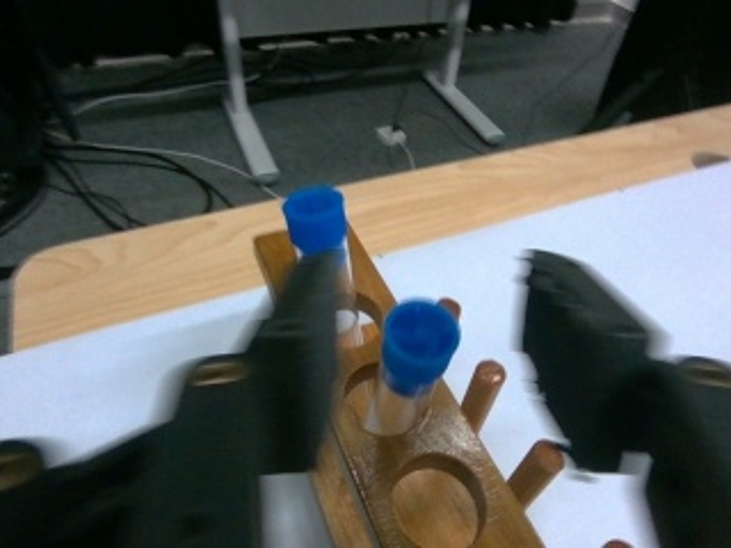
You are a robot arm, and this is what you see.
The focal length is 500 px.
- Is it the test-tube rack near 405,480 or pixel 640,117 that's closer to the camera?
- the test-tube rack near 405,480
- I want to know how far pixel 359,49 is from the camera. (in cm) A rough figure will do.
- approximately 204 centimeters
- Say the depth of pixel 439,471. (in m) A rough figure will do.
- approximately 0.13 meters
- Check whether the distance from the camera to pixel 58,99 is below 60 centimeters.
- no
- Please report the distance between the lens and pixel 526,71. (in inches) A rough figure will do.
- approximately 79 inches
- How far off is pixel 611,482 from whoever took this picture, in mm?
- approximately 208 millimeters
